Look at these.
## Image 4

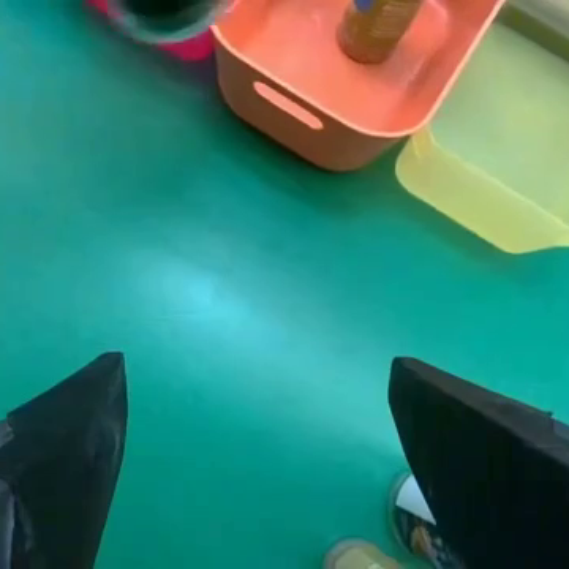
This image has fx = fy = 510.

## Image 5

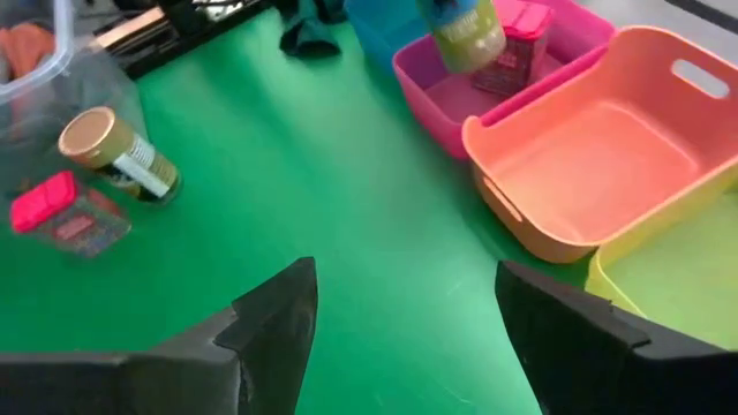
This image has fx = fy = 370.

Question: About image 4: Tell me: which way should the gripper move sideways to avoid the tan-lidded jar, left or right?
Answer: Left.

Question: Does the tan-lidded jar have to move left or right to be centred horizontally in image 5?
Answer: Right.

